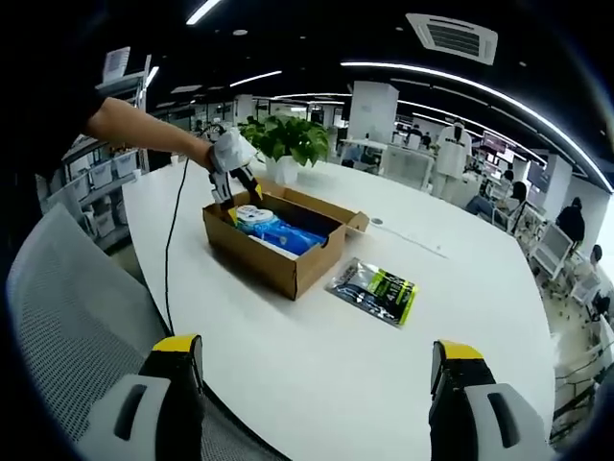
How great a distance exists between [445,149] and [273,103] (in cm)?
548.5

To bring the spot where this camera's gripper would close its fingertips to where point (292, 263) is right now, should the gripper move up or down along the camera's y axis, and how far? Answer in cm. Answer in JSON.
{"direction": "up", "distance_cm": 3.0}

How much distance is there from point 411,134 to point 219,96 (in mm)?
5979

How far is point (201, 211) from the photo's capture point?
1.908 ft

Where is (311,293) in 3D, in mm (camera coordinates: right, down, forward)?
(-9, 83, 356)

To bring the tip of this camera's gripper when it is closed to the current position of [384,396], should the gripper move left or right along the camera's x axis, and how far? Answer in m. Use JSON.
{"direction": "right", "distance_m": 0.080}

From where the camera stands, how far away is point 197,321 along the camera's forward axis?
0.900 feet

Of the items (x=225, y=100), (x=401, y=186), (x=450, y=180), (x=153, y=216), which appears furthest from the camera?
(x=225, y=100)

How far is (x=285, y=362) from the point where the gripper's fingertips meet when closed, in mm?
165

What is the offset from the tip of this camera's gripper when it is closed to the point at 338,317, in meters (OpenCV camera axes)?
(0.025, 0.061, 0.190)

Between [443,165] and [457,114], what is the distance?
13.031ft

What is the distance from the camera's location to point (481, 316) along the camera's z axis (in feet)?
1.034

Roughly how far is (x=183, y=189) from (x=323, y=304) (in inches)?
32.49

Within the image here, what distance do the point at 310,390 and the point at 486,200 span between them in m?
3.182

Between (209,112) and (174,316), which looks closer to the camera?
(174,316)

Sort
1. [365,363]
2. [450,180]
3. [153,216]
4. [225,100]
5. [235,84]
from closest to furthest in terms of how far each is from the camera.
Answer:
[365,363] < [153,216] < [450,180] < [235,84] < [225,100]

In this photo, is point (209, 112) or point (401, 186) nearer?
point (401, 186)

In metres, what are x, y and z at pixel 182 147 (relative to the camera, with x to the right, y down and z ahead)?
(-0.260, -0.193, 0.298)

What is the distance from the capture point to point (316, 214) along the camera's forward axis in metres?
0.422

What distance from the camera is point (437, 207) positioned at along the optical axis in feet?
2.686

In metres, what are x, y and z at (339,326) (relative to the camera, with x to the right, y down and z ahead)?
(0.036, 0.126, 0.304)

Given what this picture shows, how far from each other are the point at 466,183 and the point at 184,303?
3.212 meters

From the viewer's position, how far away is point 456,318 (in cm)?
31.7

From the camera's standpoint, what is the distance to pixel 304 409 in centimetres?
19.1

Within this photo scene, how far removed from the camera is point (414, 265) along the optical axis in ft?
1.470

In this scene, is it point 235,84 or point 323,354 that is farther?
point 235,84

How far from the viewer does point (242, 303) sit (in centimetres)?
32.0
